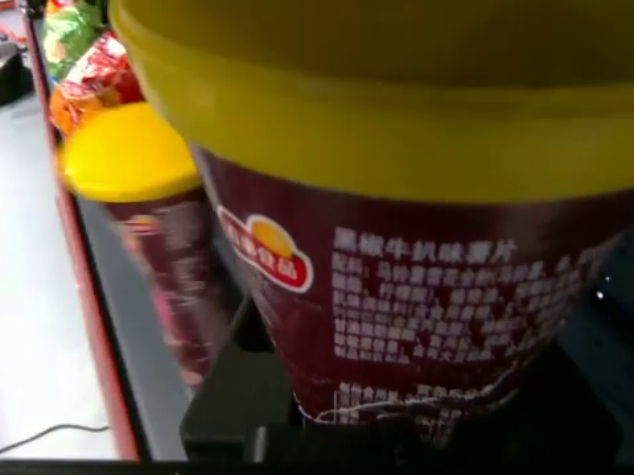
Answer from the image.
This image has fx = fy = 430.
depth of the surface at (38,412)
Answer in a sentence. Answer: From where the picture was taken, the surface at (38,412) is about 133.2 cm away.
From where the camera stands, is the standing can at (148,224) or the surface at (149,323) closer? Answer in a sentence. Answer: Of the two, the standing can at (148,224) and the surface at (149,323), the one nearest the camera is the standing can at (148,224).
Which is further off, the surface at (70,199) or the surface at (37,416)? Answer in a sentence. Answer: Of the surface at (70,199) and the surface at (37,416), the more distant from the viewpoint is the surface at (37,416).
From the camera, how far is the surface at (33,347)? Answer in a sentence. Answer: The surface at (33,347) sits 148.5 cm from the camera.
How far from the camera would you say the surface at (613,296) is? Answer in a sentence. Answer: From the viewpoint of this photo, the surface at (613,296) is 30.3 cm away.
